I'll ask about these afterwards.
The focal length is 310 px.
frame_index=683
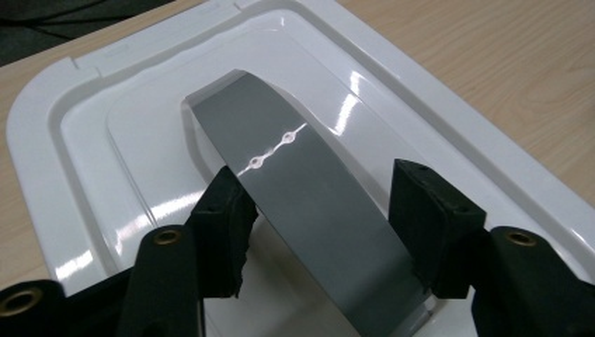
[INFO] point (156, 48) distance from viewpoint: 299 mm.
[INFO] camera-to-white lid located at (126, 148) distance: 265 mm.
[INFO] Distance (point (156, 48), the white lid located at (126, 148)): 106 mm.
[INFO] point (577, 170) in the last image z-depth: 273 mm.
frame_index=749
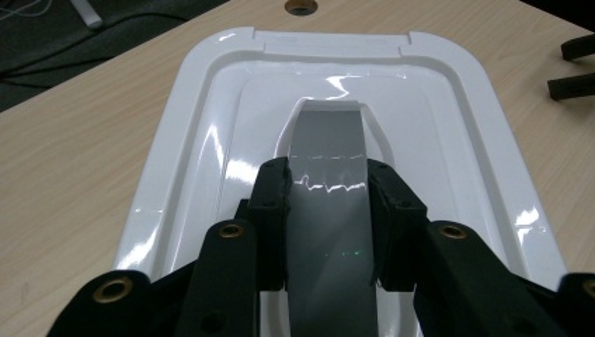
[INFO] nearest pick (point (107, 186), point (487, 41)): Point (107, 186).
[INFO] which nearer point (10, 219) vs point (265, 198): Point (265, 198).
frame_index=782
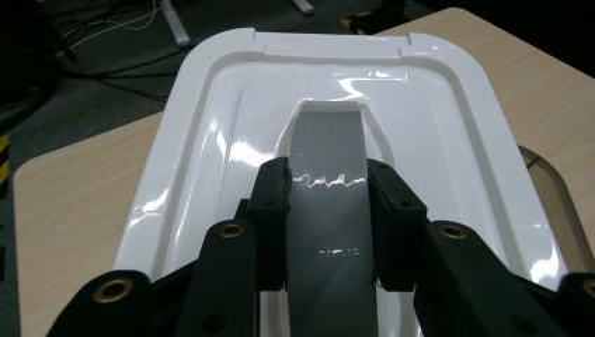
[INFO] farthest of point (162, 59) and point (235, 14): Point (235, 14).
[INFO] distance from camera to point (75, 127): 1289 mm.
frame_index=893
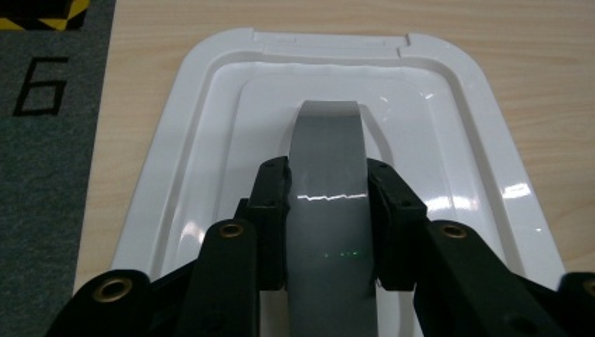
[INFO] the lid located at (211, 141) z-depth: 169 mm.
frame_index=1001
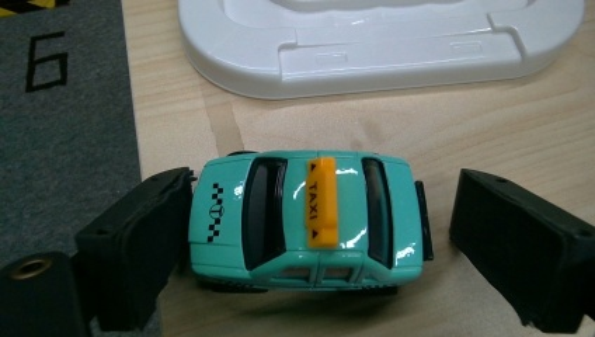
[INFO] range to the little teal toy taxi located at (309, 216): 72 mm.
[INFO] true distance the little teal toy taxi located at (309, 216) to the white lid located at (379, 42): 81 mm.
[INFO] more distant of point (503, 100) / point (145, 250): Point (503, 100).
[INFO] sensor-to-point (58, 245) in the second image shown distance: 267 mm.
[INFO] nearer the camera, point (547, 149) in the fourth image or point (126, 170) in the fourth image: Point (126, 170) in the fourth image.
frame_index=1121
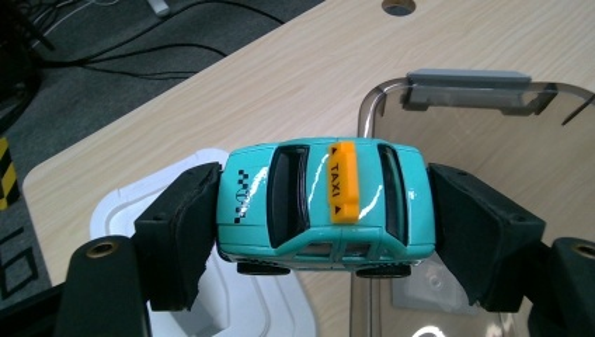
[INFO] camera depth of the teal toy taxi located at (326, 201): 81 mm.
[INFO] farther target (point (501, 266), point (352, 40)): Point (352, 40).
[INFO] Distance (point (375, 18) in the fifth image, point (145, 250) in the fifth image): 119 mm.
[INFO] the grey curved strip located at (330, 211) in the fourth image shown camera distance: 87 mm.
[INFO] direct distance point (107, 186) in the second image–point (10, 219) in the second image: 86 mm.
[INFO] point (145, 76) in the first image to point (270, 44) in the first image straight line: 127 mm.
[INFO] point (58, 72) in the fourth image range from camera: 902 mm.
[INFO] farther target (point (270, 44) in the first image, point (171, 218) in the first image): Point (270, 44) in the first image.
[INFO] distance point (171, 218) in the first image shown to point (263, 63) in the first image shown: 169 mm.
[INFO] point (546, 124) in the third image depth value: 424 mm.
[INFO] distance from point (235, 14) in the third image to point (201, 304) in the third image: 2054 mm.
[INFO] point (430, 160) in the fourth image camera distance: 181 mm.
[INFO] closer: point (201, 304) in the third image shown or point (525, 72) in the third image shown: Point (201, 304) in the third image shown.
